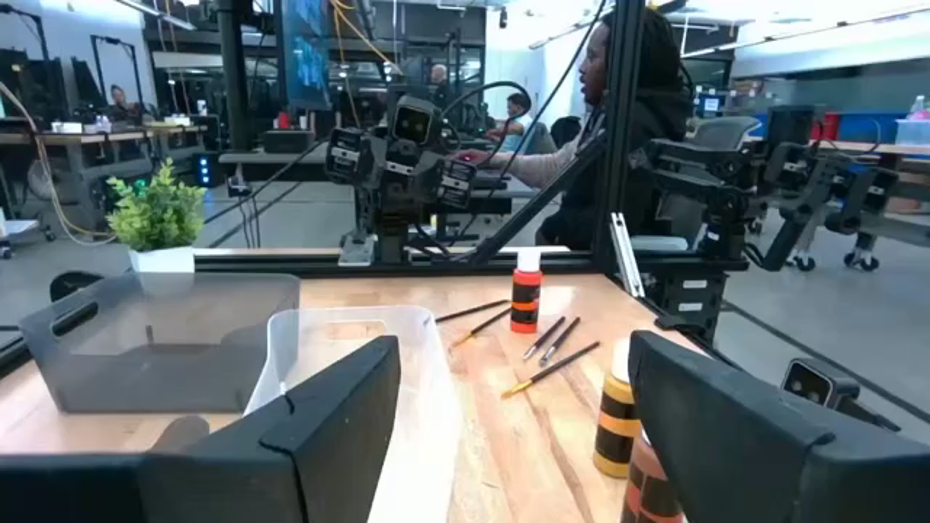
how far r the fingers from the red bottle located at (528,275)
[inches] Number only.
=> 18
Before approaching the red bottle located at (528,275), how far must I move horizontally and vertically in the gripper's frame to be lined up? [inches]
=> 2 right and 6 down
